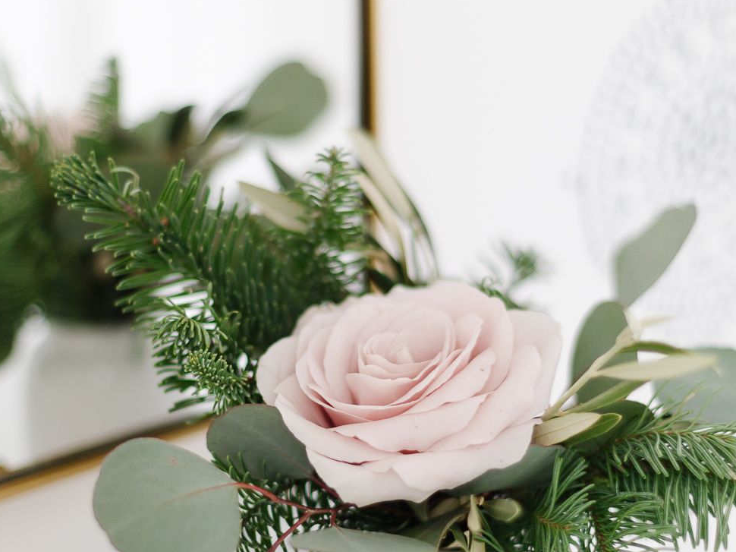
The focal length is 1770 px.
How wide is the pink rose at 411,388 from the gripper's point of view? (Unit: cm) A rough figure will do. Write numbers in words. ten centimetres
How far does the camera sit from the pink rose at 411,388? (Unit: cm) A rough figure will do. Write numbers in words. fifty-eight centimetres
